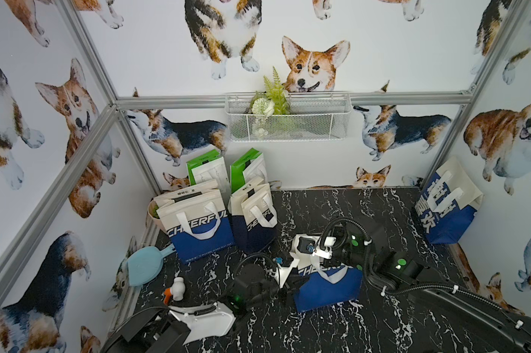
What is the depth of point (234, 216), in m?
0.922
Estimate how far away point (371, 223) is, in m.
0.550
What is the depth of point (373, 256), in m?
0.546
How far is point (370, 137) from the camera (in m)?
1.090
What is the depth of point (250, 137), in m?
0.917
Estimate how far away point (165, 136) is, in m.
1.061
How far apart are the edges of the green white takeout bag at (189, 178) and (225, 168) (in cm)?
12.9
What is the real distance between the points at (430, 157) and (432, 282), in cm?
81.9
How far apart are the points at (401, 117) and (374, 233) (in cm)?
68.2
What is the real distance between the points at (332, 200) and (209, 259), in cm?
56.1
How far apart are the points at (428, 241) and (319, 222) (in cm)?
41.3
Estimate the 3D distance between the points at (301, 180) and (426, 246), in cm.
56.5
